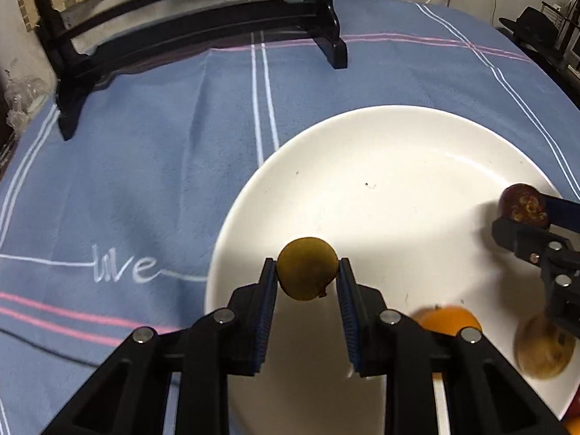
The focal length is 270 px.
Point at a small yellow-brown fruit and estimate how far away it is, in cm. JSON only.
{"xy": [306, 268], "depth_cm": 11.3}
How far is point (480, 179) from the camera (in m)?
0.175
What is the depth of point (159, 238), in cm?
15.5
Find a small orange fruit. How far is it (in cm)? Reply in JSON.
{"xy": [449, 320], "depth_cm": 10.1}
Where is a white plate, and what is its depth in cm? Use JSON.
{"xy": [385, 164], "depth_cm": 18.0}
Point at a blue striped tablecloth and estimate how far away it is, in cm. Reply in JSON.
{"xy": [129, 164], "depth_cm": 18.8}
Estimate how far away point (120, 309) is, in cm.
12.9
